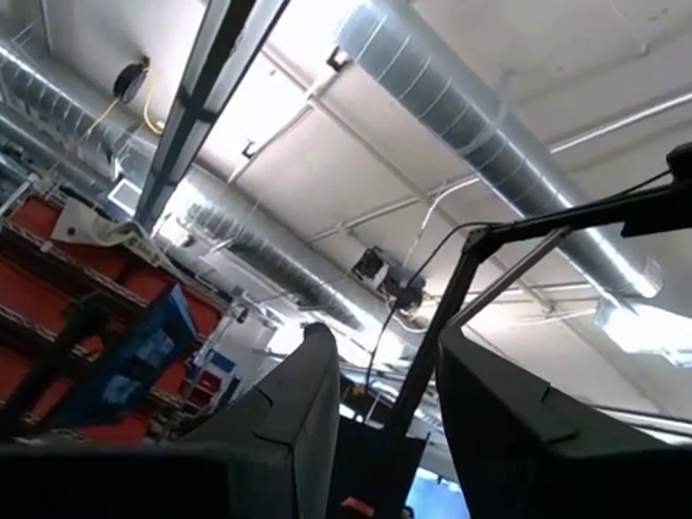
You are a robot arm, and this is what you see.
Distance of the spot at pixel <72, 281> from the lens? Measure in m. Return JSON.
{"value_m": 2.300}
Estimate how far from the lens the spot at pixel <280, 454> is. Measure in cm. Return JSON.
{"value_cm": 5.3}
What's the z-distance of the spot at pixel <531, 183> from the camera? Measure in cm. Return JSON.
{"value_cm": 118.8}
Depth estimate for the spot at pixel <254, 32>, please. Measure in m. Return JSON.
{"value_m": 1.071}
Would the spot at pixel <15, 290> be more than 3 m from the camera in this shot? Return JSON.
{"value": false}
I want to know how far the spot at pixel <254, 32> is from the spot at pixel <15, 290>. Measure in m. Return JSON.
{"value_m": 1.893}
